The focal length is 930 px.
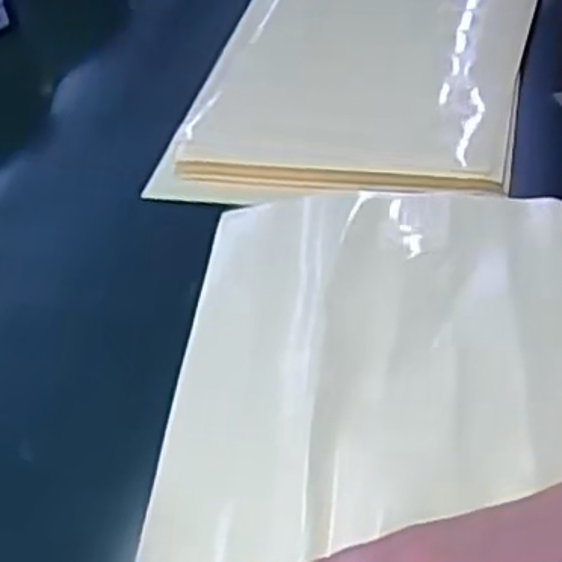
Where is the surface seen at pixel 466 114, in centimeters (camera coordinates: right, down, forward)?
(10.0, -9.0, 48.9)

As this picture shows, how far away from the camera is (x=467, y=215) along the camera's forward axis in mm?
420

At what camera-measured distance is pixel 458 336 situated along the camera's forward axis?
0.40 metres

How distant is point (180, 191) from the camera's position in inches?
18.56

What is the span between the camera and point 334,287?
401mm

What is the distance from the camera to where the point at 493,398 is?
0.39 meters

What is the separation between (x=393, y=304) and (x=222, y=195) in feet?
0.37

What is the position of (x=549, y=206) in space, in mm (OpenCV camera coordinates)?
(127, -35, 427)

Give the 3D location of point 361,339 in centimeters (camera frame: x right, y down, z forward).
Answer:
(3.5, 2.5, 39.6)

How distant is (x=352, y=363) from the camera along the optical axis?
0.40 metres

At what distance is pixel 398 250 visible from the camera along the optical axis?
40.9 centimetres

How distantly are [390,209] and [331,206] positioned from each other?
3.2 cm

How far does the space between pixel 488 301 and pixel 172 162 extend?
17.9 centimetres

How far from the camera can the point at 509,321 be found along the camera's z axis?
0.40m

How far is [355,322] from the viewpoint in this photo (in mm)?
398
